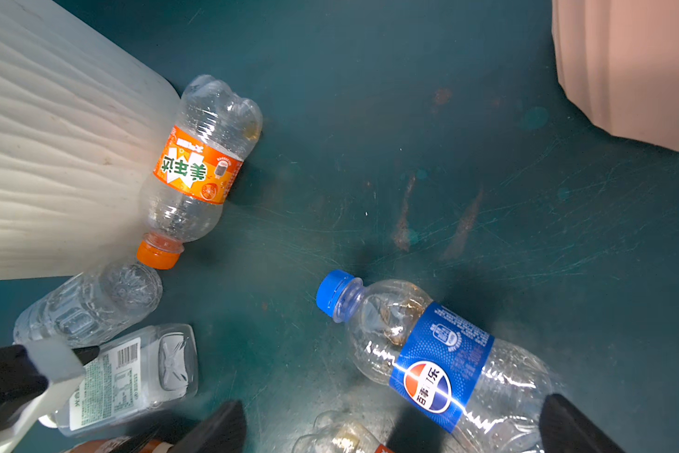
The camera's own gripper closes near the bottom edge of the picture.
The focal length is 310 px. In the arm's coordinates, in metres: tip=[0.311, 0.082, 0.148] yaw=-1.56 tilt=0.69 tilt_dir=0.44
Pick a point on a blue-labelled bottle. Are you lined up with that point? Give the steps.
Blue-labelled bottle: at (440, 366)
Where the gripper would land if lowered straight down: (426, 356)
Error right in the image: about 0.008 m
Error up in the image: about -0.004 m
Image right, in the arm's axes = (cos(yaw), sin(yaw)) = (cos(-1.56), sin(-1.56)) = (0.011, -1.000)
Image up, in the arm's axes = (-sin(yaw), cos(yaw)) = (1.000, 0.011)
Move = error right * image right + error up * image up = 0.008 * (0.011, -1.000) + (-0.004) * (1.000, 0.011) = (-0.004, -0.008) m
Target = tip + move = (0.311, 0.082) + (-0.004, -0.008) = (0.307, 0.074) m
Length of the move = sqrt((-0.004)^2 + (-0.008)^2) = 0.009 m
Lined up (within 0.02 m)? 0.009 < 0.02, so yes
